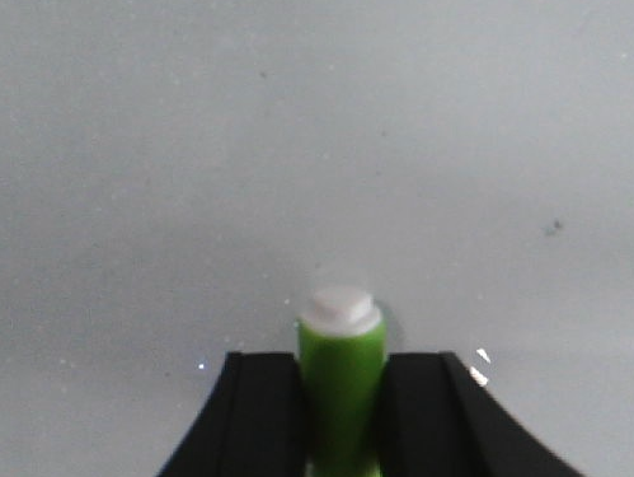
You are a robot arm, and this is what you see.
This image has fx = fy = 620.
<question>Give me the direct distance from the spot at pixel <571, 141> to the spot at pixel <278, 308>. (Unit: centimeters) Just the number.</question>
<answer>6.3</answer>
<question>please estimate depth for the spot at pixel <571, 141>
(Unit: centimeters) Just the number.</question>
<answer>11.4</answer>
<question>Depth reading at the spot at pixel <400, 158> (centimeters)? Just the number.</question>
<answer>11.4</answer>
<question>Quick one: depth of the spot at pixel <278, 308> (centimeters)? Just the number.</question>
<answer>12.2</answer>
